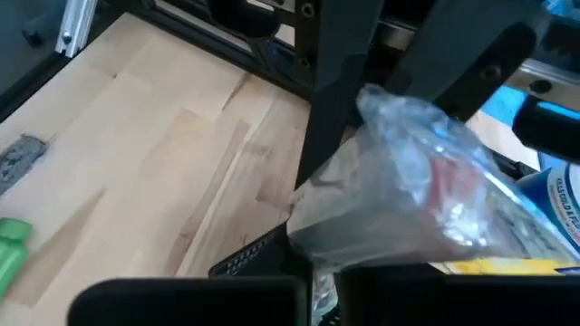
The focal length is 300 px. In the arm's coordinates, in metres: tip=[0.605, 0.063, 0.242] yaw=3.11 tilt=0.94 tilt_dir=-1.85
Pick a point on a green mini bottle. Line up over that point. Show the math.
Green mini bottle: pixel (14, 227)
Where the gripper would land: (232, 294)
Error right in the picture ≈ -0.194 m
Error up in the picture ≈ 0.044 m
Picture right, in the arm's axes = (cos(yaw), sin(yaw)) = (cos(3.11), sin(3.11)) = (-1.000, 0.032)
Picture up, in the arm's axes = (-sin(yaw), cos(yaw)) = (-0.032, -1.000)
Move = error right × picture right + error up × picture up = -0.194 × (-1.000, 0.032) + 0.044 × (-0.032, -1.000) = (0.193, -0.050) m
Goal = tip + move = (0.605, 0.063) + (0.193, -0.050) = (0.798, 0.013) m
Length of the move = √(0.193² + (-0.050)²) = 0.199 m
Lined up before the move (within 0.02 m)? 0.199 ≥ 0.02, so no
